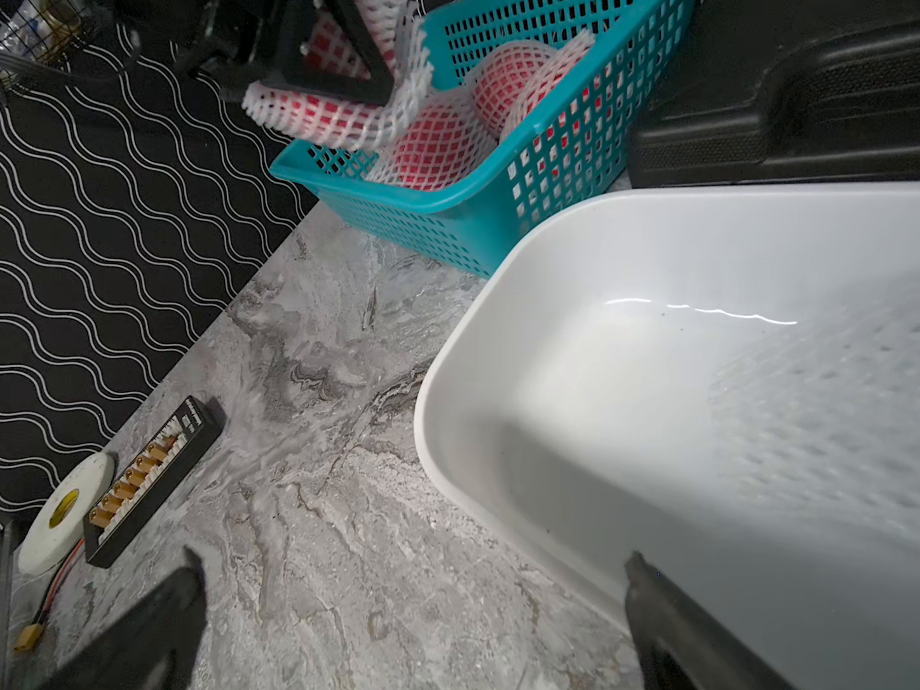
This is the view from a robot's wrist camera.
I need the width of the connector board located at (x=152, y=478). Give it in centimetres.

The width of the connector board located at (x=152, y=478) is 4.8 cm.

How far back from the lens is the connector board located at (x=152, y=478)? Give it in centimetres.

The estimated depth of the connector board located at (x=152, y=478) from the camera is 38.3 cm.

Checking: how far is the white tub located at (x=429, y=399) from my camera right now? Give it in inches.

The white tub located at (x=429, y=399) has a depth from the camera of 7.9 in.

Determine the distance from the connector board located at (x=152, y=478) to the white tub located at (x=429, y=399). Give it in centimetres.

As the crow flies, the connector board located at (x=152, y=478) to the white tub located at (x=429, y=399) is 31.6 cm.

